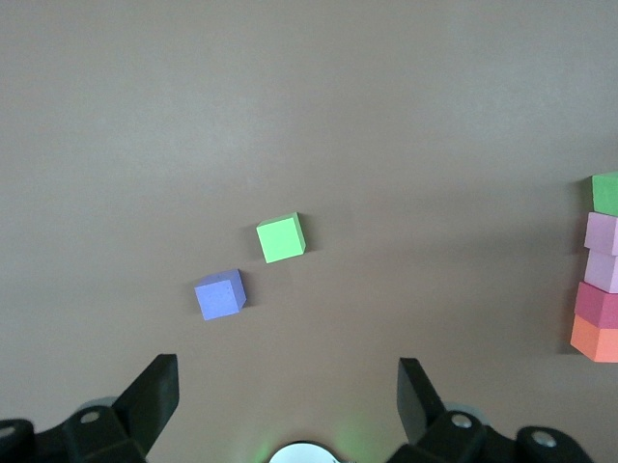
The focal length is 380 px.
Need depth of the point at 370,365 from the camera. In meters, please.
Close to 0.689m.
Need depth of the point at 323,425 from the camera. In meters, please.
Close to 0.719m.
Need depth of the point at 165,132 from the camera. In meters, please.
Close to 0.615m.
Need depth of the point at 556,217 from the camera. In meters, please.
Close to 0.622m.
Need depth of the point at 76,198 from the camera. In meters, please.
Close to 0.643m.
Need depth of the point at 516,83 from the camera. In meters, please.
Close to 0.582m.
